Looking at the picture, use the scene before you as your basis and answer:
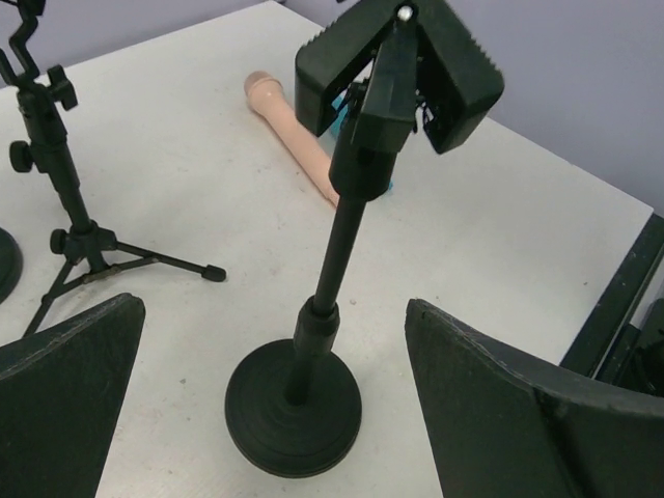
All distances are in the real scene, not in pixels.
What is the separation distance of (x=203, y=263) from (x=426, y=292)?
22.5cm

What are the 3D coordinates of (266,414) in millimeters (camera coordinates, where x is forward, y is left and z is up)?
(339, 51, -127)

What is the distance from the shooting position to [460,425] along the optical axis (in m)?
0.104

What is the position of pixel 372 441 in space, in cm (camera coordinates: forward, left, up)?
(35.9, -3.2, -15.3)

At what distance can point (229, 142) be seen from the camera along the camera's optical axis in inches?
21.84

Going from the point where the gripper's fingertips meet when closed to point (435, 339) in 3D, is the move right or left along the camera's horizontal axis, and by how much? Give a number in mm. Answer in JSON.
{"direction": "right", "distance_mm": 47}

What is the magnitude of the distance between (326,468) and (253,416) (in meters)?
0.066

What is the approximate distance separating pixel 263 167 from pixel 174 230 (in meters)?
0.140

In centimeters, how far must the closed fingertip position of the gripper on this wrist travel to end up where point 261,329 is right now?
26.3

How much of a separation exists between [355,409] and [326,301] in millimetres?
162

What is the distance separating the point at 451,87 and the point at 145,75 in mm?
613

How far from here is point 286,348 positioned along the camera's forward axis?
382mm

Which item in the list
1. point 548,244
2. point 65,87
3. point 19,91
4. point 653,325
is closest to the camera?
point 19,91

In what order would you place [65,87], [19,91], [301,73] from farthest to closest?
1. [65,87]
2. [19,91]
3. [301,73]

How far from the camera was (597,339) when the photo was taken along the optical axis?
468 millimetres

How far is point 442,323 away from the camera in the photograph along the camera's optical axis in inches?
4.66

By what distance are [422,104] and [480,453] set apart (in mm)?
89

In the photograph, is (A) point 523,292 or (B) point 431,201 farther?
(B) point 431,201

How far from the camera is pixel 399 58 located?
0.387 ft

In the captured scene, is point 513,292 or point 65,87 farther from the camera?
point 513,292

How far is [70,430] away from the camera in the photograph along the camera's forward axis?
0.096 m

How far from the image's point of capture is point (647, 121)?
617 millimetres

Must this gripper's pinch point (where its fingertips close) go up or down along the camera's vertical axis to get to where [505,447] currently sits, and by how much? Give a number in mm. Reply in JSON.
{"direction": "down", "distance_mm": 17}

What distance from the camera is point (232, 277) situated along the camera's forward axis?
430 mm

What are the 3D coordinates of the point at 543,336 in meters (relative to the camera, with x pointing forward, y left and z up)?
(0.456, -0.204, -0.085)

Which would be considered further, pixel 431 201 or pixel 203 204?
pixel 431 201

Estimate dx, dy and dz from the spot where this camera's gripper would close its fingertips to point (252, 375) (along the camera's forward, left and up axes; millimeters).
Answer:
(212, 45, -84)
